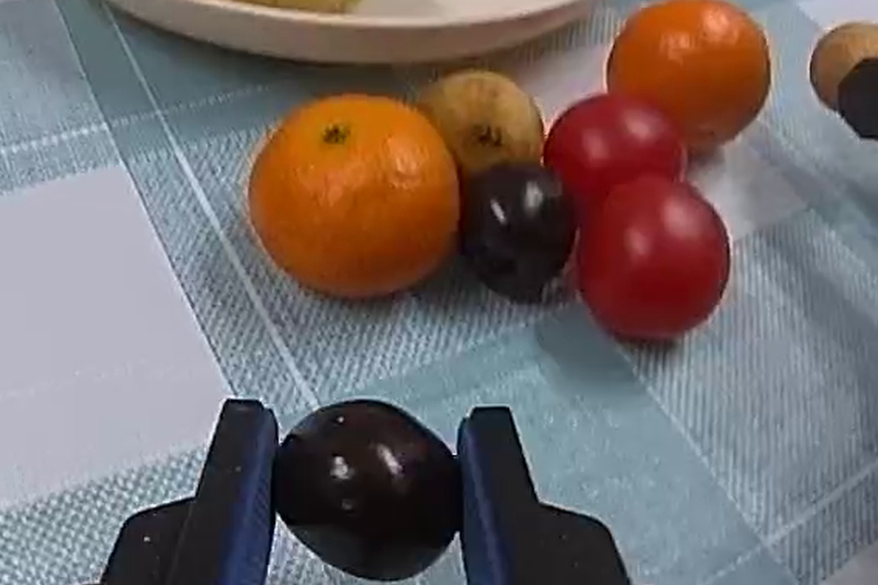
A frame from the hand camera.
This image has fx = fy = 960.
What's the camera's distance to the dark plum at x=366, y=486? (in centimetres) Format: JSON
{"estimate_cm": 11.1}
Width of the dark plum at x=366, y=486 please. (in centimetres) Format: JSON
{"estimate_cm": 2.5}
